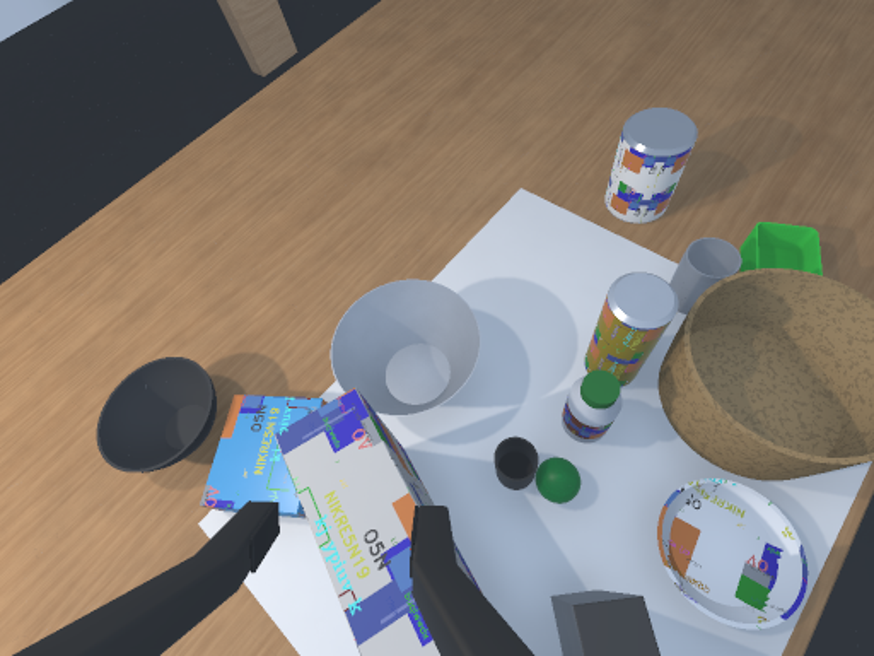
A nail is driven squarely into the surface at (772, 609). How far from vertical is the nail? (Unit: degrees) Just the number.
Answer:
53
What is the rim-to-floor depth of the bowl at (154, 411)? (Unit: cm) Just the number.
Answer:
5.3
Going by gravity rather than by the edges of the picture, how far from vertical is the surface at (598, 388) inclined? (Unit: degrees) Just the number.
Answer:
90
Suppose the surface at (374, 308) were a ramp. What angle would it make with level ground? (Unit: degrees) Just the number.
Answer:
66
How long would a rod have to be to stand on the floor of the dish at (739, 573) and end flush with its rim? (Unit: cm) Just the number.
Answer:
1.4
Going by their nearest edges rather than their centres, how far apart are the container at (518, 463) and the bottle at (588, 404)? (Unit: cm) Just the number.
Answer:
4.3
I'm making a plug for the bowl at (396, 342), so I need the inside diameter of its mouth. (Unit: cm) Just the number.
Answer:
14.3
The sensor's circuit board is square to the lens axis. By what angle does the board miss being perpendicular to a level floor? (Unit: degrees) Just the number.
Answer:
60
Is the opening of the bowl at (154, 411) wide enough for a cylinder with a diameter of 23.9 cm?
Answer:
No
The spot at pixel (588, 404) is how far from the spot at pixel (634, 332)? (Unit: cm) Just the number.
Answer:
6.9
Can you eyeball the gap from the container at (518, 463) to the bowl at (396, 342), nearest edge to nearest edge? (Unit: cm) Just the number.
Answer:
5.8
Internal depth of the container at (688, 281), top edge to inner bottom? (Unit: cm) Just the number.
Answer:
6.7
